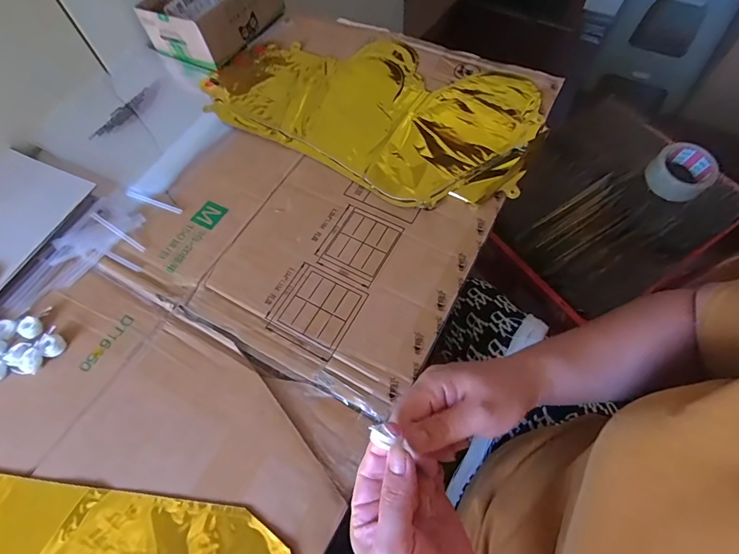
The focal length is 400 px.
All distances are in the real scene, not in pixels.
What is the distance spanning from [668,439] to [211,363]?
0.357m

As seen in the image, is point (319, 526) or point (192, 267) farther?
point (192, 267)

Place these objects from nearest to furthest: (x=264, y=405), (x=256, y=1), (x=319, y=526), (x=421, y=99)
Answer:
(x=319, y=526)
(x=264, y=405)
(x=421, y=99)
(x=256, y=1)

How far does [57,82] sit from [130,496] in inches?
22.68

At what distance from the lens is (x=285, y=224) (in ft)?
1.509

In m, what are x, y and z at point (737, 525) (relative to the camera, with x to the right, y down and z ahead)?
(0.169, 0.115, 0.184)

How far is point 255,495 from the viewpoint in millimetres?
331

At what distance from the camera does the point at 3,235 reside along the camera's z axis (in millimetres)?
458

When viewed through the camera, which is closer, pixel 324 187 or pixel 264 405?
pixel 264 405

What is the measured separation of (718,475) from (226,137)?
56.8 cm

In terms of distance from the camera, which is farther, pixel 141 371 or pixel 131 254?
pixel 131 254

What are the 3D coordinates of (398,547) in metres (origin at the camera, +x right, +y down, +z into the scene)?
(0.016, 0.151, 0.223)

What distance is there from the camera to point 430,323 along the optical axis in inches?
15.80

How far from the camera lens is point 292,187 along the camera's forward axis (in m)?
0.485

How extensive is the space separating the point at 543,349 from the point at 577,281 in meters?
0.428

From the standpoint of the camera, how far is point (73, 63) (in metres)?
0.575

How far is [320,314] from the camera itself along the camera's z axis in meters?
0.407

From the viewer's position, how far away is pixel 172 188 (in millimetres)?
498

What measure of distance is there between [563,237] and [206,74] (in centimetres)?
63.9

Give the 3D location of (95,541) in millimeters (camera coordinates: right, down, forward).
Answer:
(-220, 212, 321)

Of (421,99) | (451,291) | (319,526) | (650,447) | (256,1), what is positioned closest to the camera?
(650,447)

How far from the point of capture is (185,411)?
36.4 centimetres

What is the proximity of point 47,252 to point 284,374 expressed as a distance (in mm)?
316
